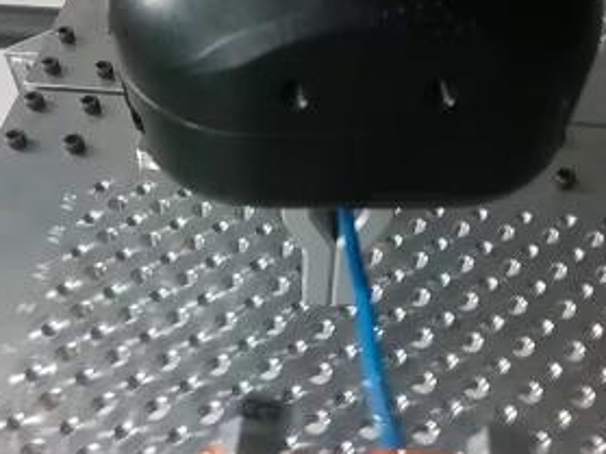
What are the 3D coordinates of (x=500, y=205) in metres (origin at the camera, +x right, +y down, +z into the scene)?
(0.093, -0.010, 0.316)

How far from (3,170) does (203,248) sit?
111 millimetres

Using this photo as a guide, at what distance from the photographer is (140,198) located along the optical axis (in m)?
0.310

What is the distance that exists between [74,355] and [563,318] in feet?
0.653

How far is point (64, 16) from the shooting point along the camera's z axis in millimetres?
403

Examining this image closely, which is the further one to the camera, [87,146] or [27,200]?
[87,146]

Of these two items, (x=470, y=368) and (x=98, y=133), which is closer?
(x=470, y=368)

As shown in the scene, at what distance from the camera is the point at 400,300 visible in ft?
0.913

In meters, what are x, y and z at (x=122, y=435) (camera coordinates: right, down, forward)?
(-0.065, 0.076, 0.236)

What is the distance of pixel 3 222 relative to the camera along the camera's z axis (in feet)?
0.977

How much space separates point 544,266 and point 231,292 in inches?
5.41

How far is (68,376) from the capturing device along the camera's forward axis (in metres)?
0.249

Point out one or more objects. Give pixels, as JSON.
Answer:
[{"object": "blue cable", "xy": [365, 344]}]

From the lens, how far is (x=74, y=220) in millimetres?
300

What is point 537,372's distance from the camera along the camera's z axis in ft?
0.849

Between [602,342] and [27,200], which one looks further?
[27,200]

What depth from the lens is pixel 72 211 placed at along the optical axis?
0.997 feet

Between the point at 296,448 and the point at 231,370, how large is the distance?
4.0cm
